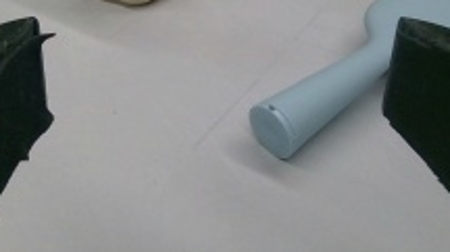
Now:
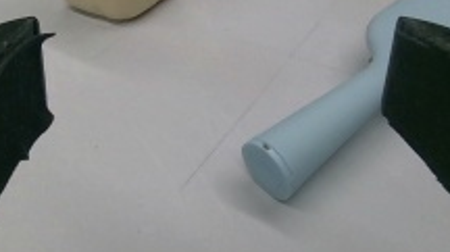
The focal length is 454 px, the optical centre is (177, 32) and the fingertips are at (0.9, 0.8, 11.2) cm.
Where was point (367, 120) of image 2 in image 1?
[364, 93]
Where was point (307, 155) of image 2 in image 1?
[308, 118]
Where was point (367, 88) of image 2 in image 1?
[364, 65]
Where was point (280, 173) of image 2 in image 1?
[283, 133]
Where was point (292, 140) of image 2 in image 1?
[295, 105]
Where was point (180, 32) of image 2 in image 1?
[190, 16]
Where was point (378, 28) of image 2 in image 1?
[375, 14]
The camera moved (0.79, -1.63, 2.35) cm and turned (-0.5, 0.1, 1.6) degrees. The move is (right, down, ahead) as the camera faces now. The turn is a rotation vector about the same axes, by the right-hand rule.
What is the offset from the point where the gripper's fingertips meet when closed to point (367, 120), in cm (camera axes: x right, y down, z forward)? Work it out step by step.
Same point in image 1: (364, 93)
Lens distortion: small
Corrected for the turn = (364, 93) rotated by (0.5, -0.1, -1.6) degrees = (364, 84)
Shift in y = 84 − 120 = -36 px
Pixels from centre = 84 − 32 = 52 px
Depth = (focal length × move down − pixels from centre × move ahead) / shift = (454 × (-1.63) − 52 × 2.35) / (-36) = (-740.02 − 122.2) / (-36) = -862.22 / (-36) = 24.0 cm
Right of the camera = (x − centre x) × depth / focal length = (367 − 177) × 24.0 / 454 = 10.0 cm
Down from the camera = (y − centre y) × depth / focal length = (120 − 32) × 24.0 / 454 = 4.7 cm
From the fingertips = (right, down, depth) − fingertips = (10.0, 4.7, 24.0) − (0.9, 0.8, 11.2) = (9.1, 3.9, 12.8) cm
Between the fingers? no
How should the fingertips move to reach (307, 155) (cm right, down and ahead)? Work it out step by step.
Same point in image 1: (308, 118)
Lens distortion: small
Corrected for the turn = (308, 118) rotated by (0.5, -0.1, -1.6) degrees = (309, 110)
Shift in y = 110 − 155 = -45 px
Pixels from centre = 110 − 32 = 78 px
Depth = (focal length × move down − pixels from centre × move ahead) / shift = (454 × (-1.63) − 78 × 2.35) / (-45) = (-740.02 − 183.3) / (-45) = -923.32 / (-45) = 20.5 cm
Right of the camera = (x − centre x) × depth / focal length = (307 − 177) × 20.5 / 454 = 5.9 cm
Down from the camera = (y − centre y) × depth / focal length = (155 − 32) × 20.5 / 454 = 5.6 cm
From the fingertips = (right, down, depth) − fingertips = (5.9, 5.6, 20.5) − (0.9, 0.8, 11.2) = (5.0, 4.8, 9.3) cm
Between the fingers? no
